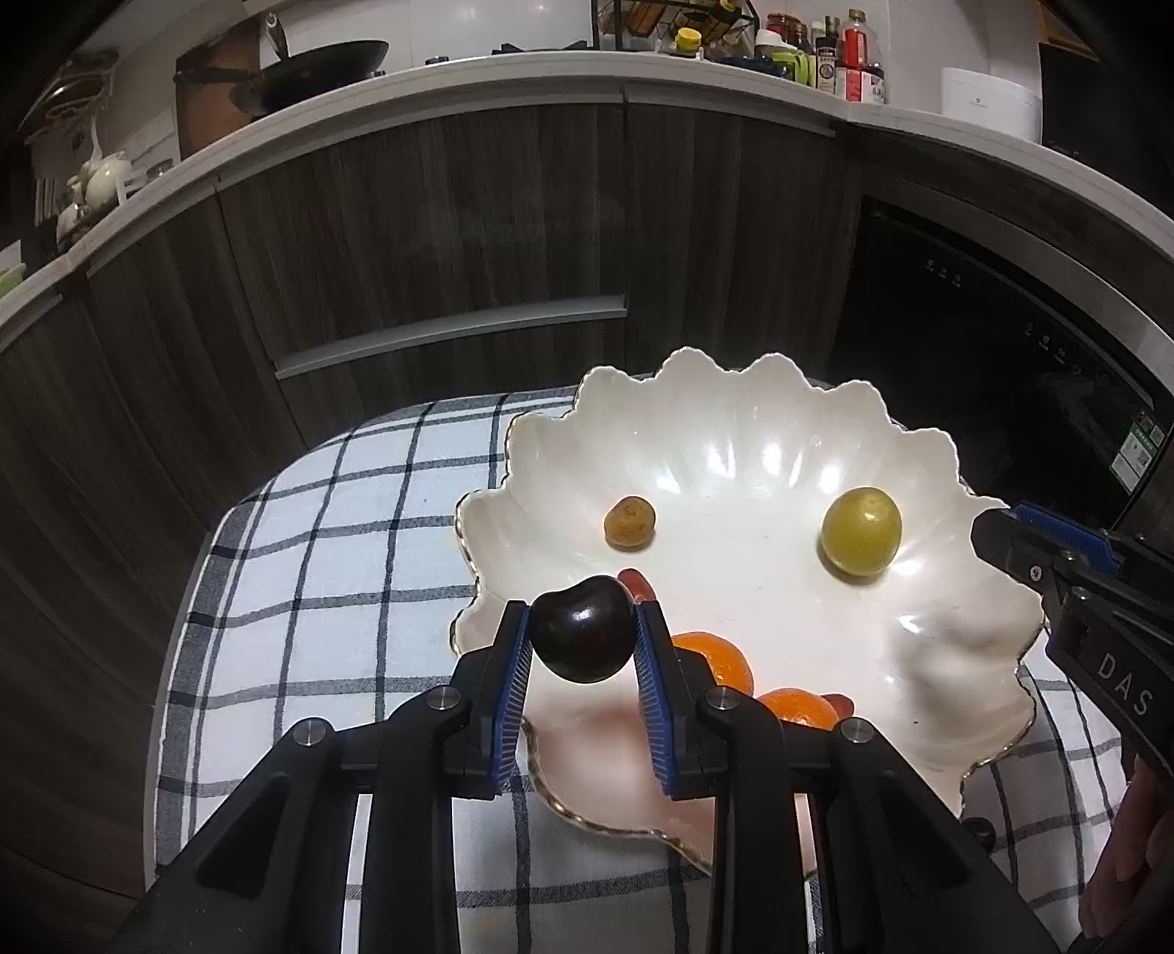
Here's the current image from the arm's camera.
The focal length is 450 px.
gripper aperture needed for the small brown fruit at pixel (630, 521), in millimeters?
27 millimeters
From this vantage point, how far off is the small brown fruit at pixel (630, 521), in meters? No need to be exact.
0.23 meters
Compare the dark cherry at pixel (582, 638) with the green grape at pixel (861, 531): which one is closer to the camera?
the dark cherry
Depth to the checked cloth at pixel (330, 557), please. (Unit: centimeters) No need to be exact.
25 centimeters
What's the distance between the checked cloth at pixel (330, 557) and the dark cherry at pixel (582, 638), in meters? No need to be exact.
0.21 meters
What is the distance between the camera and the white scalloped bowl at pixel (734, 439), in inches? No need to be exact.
11 inches
